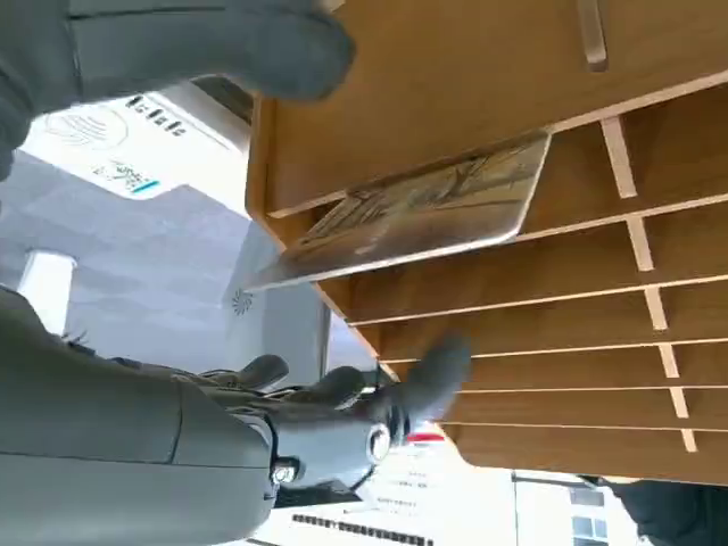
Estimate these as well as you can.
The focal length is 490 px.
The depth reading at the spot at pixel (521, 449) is 216 millimeters.
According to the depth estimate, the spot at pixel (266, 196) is 153 millimeters from the camera.
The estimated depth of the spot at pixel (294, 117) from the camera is 154 millimeters.
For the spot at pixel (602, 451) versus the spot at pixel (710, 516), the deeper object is the spot at pixel (710, 516).
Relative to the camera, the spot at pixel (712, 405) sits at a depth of 161 millimeters.
